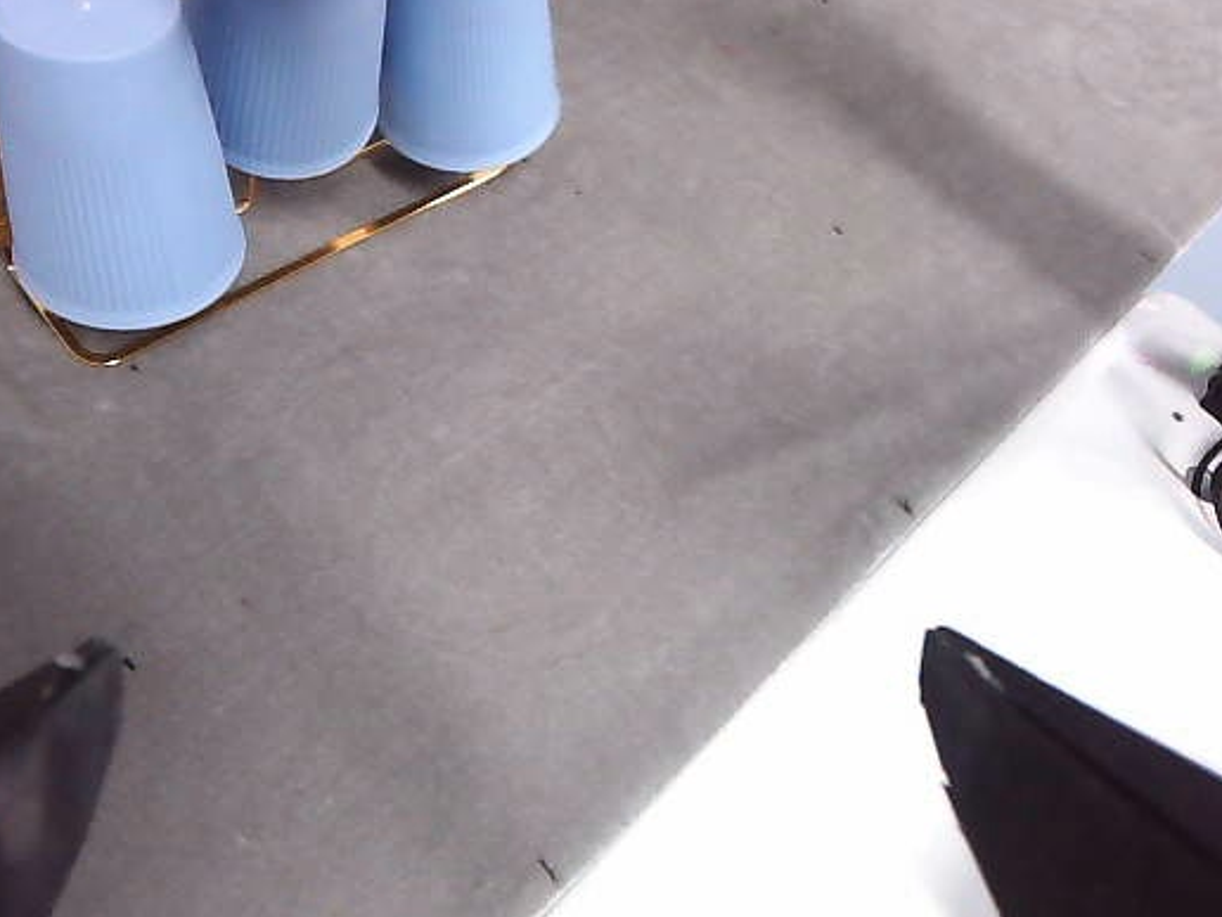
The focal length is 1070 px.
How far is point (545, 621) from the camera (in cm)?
41.1
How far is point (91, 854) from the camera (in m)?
0.340
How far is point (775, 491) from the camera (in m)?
0.463
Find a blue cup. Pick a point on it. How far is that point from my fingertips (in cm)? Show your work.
Where the fingertips would meet: at (532, 664), depth ≈ 12.3 cm
Blue cup: at (119, 197), depth ≈ 34.7 cm
Forward = object depth - fingertip depth = 34.7 - 12.3 = 22.4 cm
Right of the fingertips ≈ -13.1 cm
Down from the fingertips ≈ -9.7 cm
Straight-line distance = sqrt(forward^2 + right^2 + down^2) = sqrt(22.4^2 + (-13.1)^2 + (-9.7)^2) = 27.7 cm
